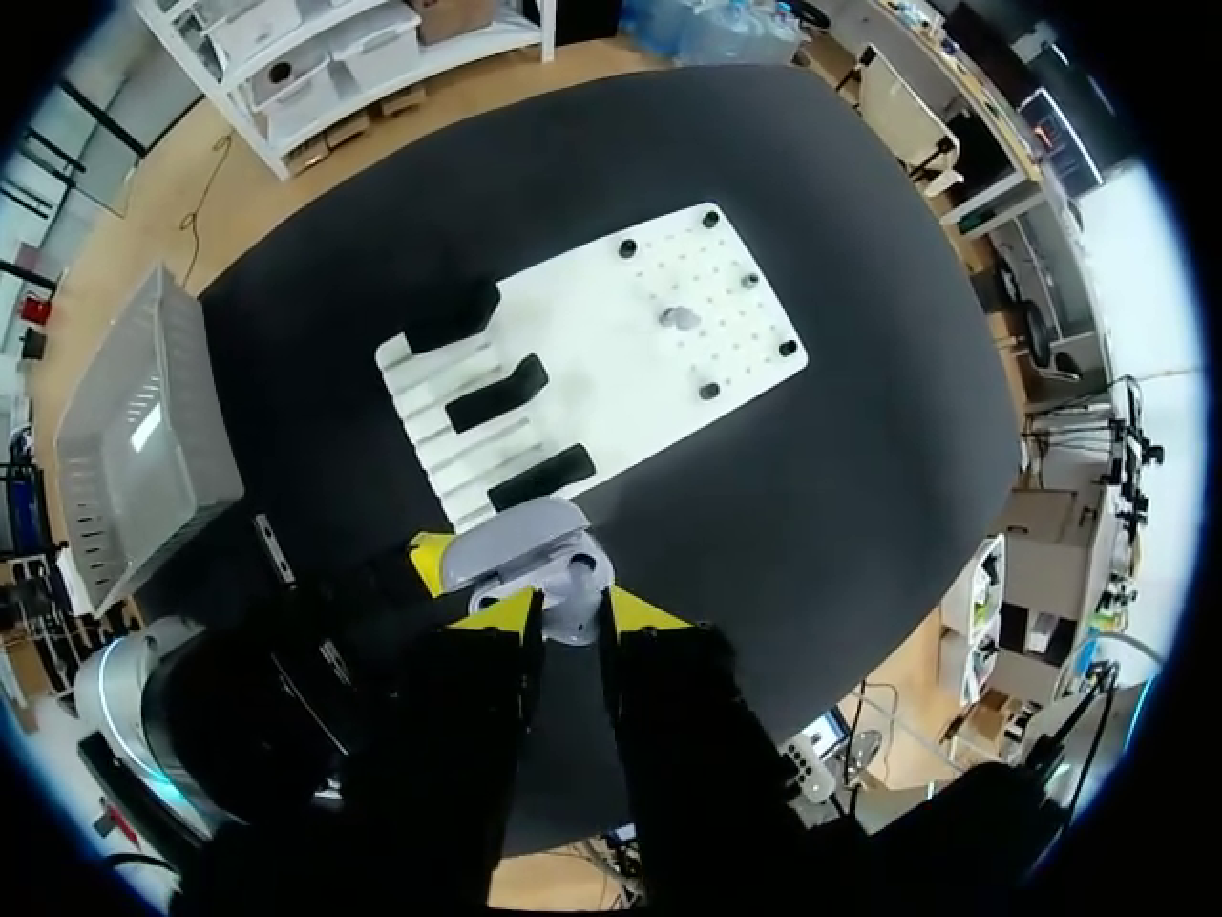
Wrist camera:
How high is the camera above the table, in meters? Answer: 0.274 m
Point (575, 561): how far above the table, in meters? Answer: 0.154 m
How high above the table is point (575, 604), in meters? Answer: 0.162 m
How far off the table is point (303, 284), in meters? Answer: 0.000 m
